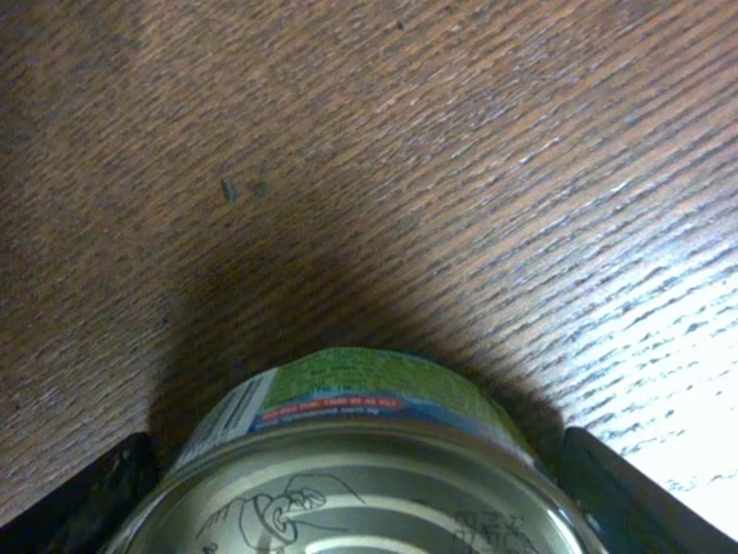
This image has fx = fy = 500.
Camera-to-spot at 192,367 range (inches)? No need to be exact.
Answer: 4
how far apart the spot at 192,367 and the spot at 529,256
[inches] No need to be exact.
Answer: 3
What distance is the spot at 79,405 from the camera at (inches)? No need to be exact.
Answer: 4
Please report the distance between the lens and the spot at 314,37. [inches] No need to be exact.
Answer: 3
